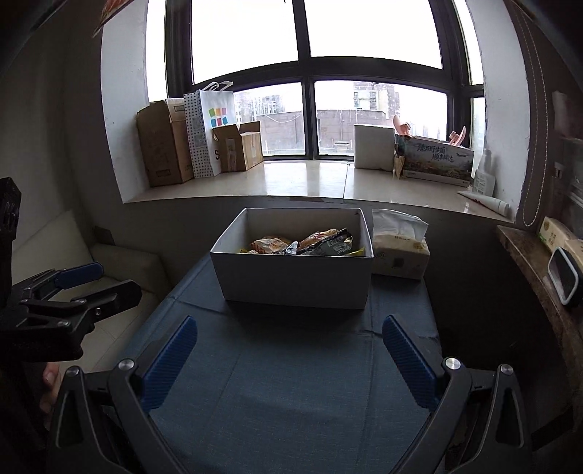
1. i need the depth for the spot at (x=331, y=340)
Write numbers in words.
Fourteen inches
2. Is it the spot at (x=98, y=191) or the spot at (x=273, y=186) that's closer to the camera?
The spot at (x=273, y=186)
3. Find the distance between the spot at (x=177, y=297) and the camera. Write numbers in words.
Eighteen inches
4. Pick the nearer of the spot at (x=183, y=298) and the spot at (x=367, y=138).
The spot at (x=183, y=298)
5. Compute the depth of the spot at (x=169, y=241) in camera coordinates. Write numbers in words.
Thirty-two inches
